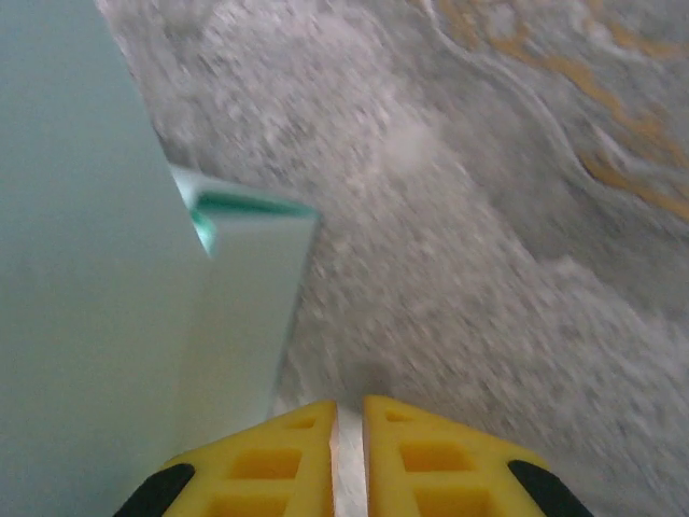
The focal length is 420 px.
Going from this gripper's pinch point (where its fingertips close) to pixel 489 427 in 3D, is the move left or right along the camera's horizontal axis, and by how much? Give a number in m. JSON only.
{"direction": "right", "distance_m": 0.029}

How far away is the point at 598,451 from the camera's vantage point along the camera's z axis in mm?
81

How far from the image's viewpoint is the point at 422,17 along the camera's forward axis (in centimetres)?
8.6

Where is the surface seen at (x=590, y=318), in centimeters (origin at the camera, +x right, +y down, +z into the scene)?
(4.6, 1.1, 7.9)

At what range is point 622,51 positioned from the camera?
7.3 cm

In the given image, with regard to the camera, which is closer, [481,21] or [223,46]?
[481,21]

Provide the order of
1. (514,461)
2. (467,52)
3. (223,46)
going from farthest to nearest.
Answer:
(223,46) > (467,52) > (514,461)

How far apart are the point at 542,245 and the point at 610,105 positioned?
1.08 inches

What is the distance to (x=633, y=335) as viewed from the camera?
3.01 inches

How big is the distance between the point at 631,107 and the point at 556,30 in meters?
0.020

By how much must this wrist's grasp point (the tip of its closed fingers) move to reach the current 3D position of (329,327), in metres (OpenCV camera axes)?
(-0.005, -0.019, 0.009)

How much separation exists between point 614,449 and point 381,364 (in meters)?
0.048

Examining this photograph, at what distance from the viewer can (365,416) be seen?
0.087m

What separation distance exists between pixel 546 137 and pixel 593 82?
0.012m

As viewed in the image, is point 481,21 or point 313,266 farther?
point 313,266

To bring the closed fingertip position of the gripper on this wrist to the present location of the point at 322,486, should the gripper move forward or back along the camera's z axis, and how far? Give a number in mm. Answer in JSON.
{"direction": "back", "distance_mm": 33}

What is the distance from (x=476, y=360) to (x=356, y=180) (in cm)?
4.7

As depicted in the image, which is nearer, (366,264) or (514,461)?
(514,461)

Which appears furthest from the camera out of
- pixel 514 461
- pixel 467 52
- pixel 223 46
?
pixel 223 46

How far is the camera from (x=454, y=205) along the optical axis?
0.287 feet

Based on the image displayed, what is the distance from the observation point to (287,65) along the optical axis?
10.0cm

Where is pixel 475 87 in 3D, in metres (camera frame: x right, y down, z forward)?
(0.026, -0.034, 0.084)

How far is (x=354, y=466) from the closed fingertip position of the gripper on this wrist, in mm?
19

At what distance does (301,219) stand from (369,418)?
45 mm

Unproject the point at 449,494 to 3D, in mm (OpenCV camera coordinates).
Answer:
(15, 33, 59)

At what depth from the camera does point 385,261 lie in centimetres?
9.5

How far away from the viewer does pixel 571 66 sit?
0.076 metres
